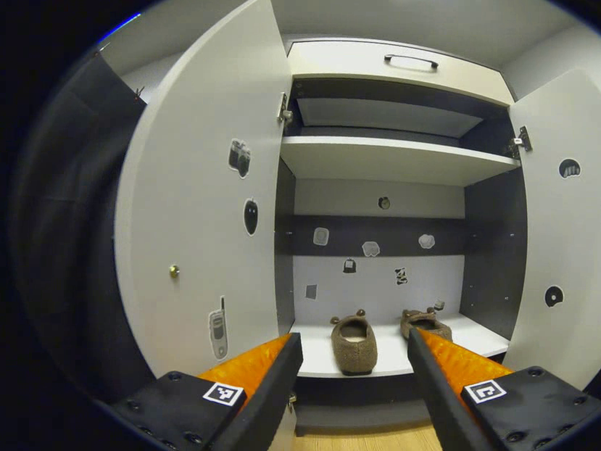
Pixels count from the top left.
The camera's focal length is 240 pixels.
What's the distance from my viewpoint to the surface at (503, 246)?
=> 0.358 m.
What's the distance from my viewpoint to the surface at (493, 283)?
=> 0.385 m.
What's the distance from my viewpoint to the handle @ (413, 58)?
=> 0.317 m.
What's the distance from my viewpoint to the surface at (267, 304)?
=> 0.304 m.
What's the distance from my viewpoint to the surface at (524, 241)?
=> 0.287 m.
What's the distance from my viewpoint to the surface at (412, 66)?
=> 0.325 m.
